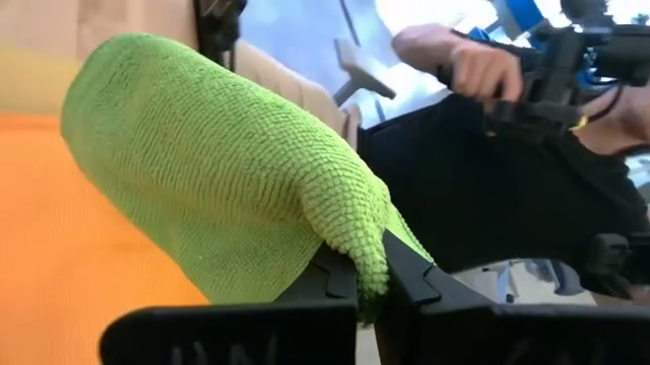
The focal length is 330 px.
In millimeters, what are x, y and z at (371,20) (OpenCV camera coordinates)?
(391, -1494, 2957)

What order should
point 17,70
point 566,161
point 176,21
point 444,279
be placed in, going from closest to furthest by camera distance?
point 444,279
point 17,70
point 176,21
point 566,161

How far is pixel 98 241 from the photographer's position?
17.3cm

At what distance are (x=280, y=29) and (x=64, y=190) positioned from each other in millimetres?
1986

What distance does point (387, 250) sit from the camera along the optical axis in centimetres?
8.3

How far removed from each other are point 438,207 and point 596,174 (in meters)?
0.268

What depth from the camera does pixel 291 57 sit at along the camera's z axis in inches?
74.89

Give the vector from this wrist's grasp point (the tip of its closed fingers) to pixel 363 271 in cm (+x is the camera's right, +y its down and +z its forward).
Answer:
(-0.2, 0.2, -3.0)

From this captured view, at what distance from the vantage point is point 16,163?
16.5 cm

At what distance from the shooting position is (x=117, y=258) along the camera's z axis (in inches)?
6.93

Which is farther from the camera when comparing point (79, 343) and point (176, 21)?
point (176, 21)

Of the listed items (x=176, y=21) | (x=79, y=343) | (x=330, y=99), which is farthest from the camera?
(x=330, y=99)

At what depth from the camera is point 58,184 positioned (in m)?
0.171

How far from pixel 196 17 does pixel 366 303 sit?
14.31 inches

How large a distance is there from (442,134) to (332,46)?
6.072 ft

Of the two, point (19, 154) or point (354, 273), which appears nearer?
point (354, 273)

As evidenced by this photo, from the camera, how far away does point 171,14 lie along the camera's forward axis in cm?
31.9

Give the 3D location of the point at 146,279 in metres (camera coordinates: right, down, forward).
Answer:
(-0.101, 0.052, 0.182)

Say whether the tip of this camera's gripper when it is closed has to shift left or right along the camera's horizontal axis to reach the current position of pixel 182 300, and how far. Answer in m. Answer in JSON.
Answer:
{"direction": "left", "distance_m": 0.096}

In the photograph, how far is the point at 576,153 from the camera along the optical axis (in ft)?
1.843

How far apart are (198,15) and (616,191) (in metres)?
0.687

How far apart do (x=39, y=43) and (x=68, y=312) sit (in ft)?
0.634

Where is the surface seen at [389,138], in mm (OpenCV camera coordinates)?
(140, -108, 747)

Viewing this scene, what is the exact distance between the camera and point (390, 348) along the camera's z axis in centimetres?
6.7

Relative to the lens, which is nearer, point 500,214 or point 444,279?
point 444,279

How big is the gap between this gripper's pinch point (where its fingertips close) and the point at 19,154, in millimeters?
182

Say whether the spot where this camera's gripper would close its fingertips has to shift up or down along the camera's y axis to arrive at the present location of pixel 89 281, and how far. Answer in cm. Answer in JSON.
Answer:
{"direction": "down", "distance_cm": 2.9}
